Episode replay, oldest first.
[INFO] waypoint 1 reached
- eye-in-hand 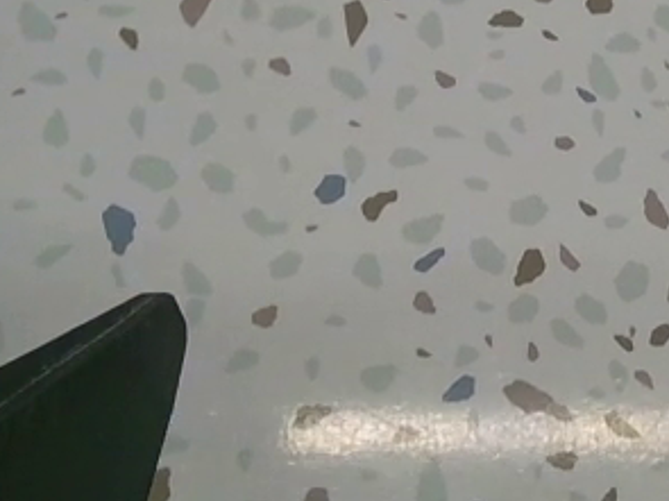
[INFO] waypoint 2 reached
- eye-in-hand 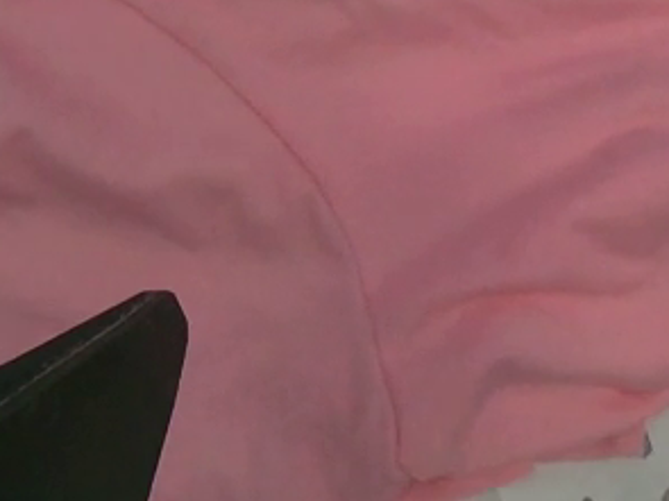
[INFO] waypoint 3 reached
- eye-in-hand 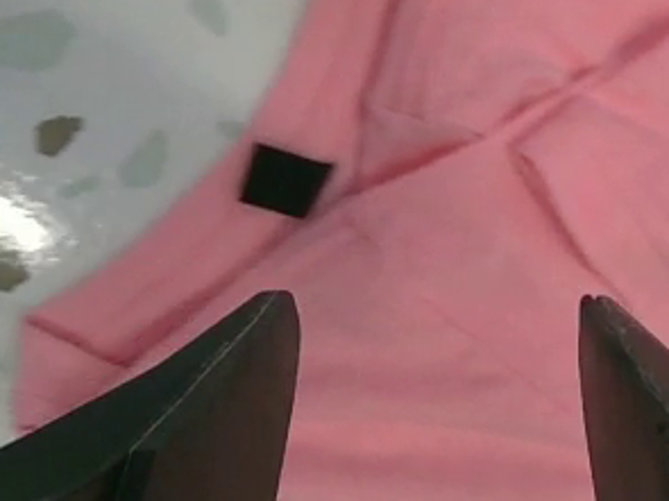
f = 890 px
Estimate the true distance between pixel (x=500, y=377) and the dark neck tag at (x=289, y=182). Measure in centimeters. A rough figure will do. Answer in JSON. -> {"result_cm": 8}
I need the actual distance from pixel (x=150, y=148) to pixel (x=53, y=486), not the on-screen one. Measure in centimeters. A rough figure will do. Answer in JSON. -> {"result_cm": 16}
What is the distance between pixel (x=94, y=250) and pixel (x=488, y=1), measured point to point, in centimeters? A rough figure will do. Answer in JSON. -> {"result_cm": 12}
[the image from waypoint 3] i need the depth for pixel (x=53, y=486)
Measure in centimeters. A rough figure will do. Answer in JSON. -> {"result_cm": 8}
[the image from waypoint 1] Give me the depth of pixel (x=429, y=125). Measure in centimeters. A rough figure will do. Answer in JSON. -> {"result_cm": 41}
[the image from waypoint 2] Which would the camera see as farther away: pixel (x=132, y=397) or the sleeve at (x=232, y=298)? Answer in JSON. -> {"result": "sleeve at (x=232, y=298)"}
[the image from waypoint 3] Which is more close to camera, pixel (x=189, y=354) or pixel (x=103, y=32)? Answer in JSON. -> {"result": "pixel (x=189, y=354)"}
